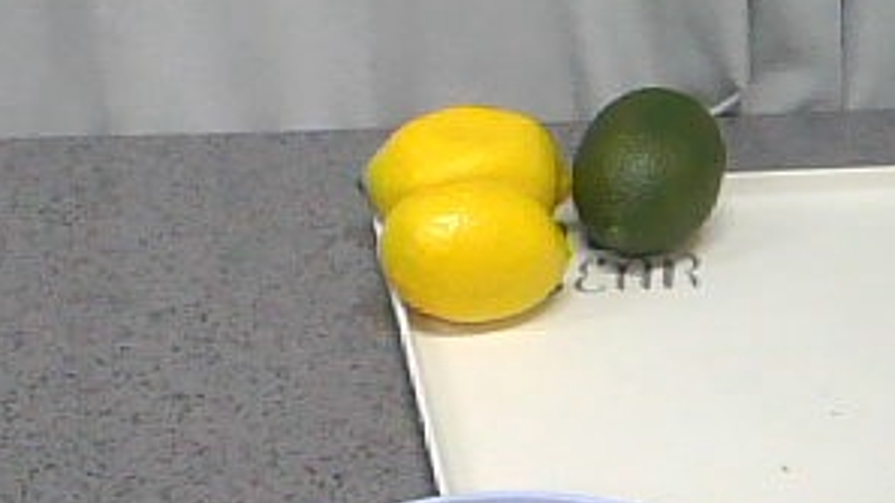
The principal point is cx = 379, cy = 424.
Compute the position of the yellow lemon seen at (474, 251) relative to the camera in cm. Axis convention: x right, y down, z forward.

[3.8, -6.8, 58.3]

